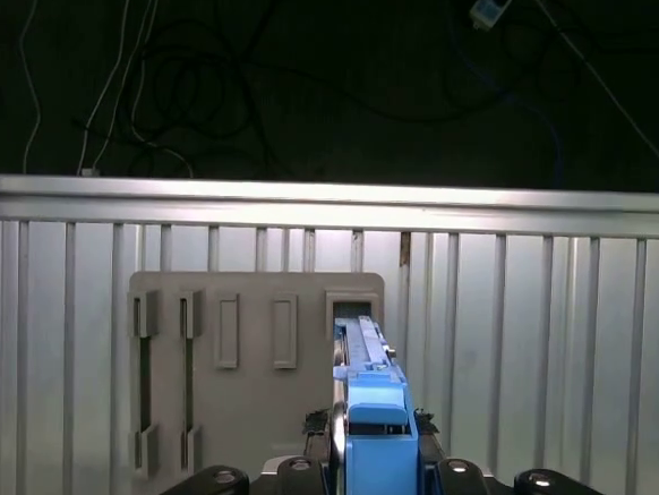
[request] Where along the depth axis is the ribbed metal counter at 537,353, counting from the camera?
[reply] 14.6 inches.
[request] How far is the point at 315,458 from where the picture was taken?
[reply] 4.5 inches.
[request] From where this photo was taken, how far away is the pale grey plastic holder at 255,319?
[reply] 14.2 inches.
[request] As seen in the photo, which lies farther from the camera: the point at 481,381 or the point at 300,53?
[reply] The point at 300,53.
